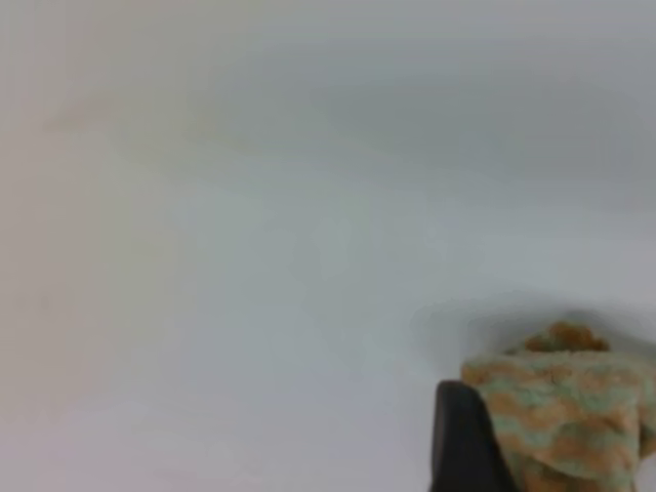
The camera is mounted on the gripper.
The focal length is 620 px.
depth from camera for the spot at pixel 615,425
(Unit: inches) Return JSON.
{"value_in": 7.2}
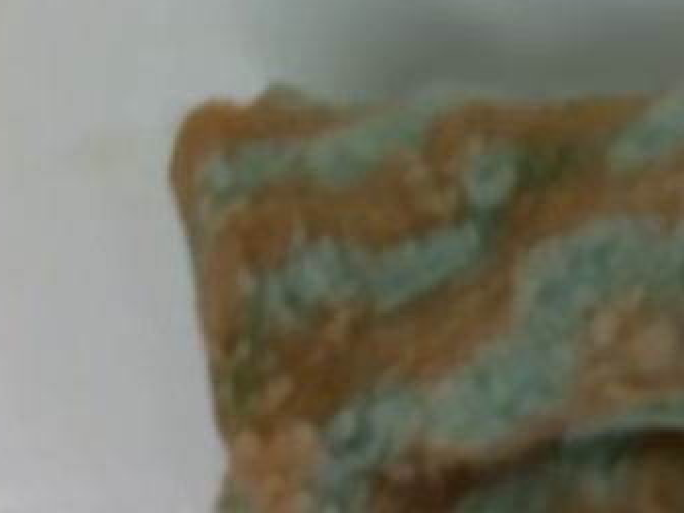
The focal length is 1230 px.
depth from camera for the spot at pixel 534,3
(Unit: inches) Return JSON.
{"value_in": 5.3}
